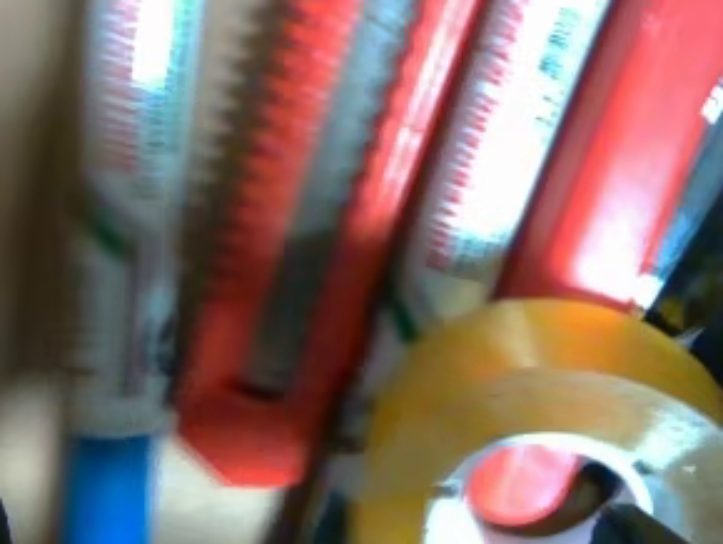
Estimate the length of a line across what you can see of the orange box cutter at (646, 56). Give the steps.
Actual span ≈ 1.5 cm
Edges: (605, 39), (713, 84)
Span in the image = √((713 - 605)² + (84 - 39)²) = 117 px
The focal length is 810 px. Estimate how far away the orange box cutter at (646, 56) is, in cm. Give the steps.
Depth = focal length · actual span / span in the image = 810 · 1.5 / 117 = 10.4 cm
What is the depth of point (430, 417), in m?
0.100
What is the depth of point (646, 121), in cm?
10.8
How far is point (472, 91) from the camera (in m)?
0.113
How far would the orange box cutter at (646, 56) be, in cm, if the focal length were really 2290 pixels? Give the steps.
Depth = focal length · actual span / span in the image = 2290 · 1.5 / 117 = 29.4 cm
